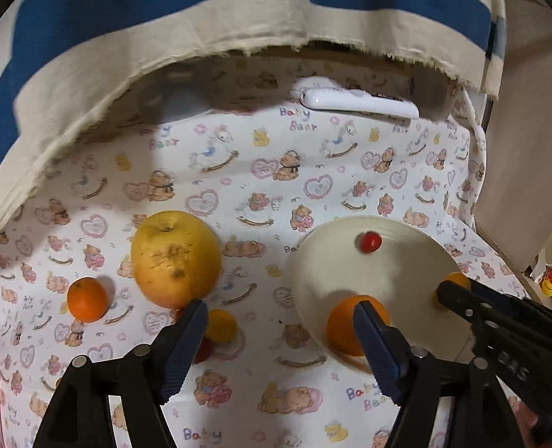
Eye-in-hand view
Prompt: I want the one farther from the camera, the spot at (325, 225) or the spot at (289, 322).
Response: the spot at (325, 225)

Prompt: Camera-to-spot at (263, 382) range? [cm]
Response: 15.6 cm

Prompt: How far is the spot at (141, 130) from where the picture was taken? [cm]
Response: 18.1 cm

Prompt: Tell me the distance from the viewpoint to the spot at (337, 421). [cm]
Response: 12.8 cm

Prompt: Does the camera see the spot at (378, 73) from a shorter distance than the spot at (415, 275)? Return a boolean.
Response: false

